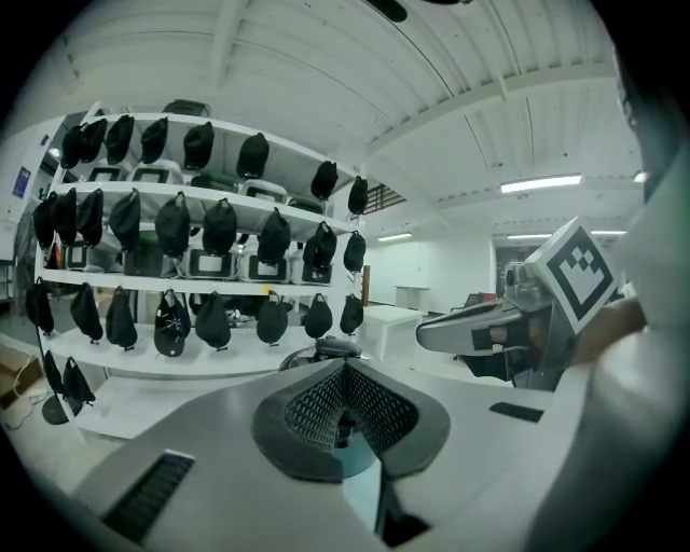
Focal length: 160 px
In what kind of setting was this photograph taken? It was taken indoors, in a large room with pale walls and a white ceiling.
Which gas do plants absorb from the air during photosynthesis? Carbon dioxide
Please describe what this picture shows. A wide-angle view past a gripper shows white shelving with many black items hanging from it, and a device bearing a black-and-white square marker to the right.
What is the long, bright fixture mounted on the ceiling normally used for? Lighting the room
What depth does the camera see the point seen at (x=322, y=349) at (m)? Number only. 0.31
